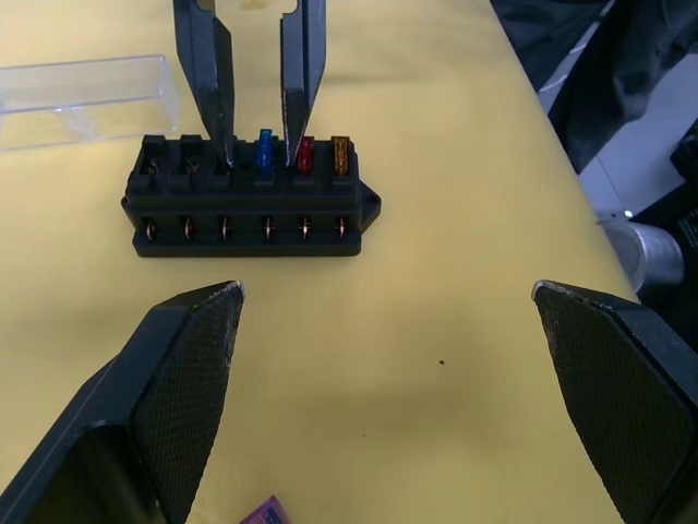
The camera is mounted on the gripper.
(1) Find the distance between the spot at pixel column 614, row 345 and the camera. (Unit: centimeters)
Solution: about 7.1 cm
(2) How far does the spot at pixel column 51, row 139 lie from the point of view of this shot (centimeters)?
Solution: about 22.0 cm
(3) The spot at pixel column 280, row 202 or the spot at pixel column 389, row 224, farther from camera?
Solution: the spot at pixel column 389, row 224
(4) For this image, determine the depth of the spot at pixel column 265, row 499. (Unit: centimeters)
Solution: about 13.3 cm
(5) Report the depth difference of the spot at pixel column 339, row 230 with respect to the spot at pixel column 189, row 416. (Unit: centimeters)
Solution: about 10.7 cm
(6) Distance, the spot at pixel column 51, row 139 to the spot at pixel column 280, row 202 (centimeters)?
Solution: about 14.4 cm
